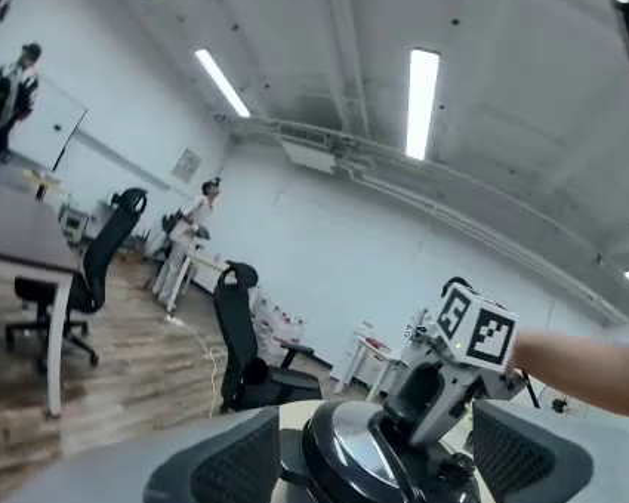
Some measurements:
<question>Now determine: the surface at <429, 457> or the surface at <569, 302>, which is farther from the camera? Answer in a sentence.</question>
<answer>Between the surface at <429, 457> and the surface at <569, 302>, the more distant from the lens is the surface at <569, 302>.</answer>
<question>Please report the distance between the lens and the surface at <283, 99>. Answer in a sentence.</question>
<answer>Looking through the camera, the surface at <283, 99> is about 364 centimetres away.</answer>
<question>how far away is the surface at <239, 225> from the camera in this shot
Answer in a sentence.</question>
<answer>The surface at <239, 225> appears at a camera distance of 433 centimetres.</answer>
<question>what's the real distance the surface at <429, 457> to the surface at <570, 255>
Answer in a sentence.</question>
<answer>In the real scene, the surface at <429, 457> and the surface at <570, 255> are separated by 445 centimetres, point to point.</answer>
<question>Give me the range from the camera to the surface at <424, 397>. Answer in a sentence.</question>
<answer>The photo places the surface at <424, 397> at a depth of 24 centimetres.</answer>
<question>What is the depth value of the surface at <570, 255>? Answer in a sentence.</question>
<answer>The surface at <570, 255> has a depth from the camera of 216 centimetres.</answer>
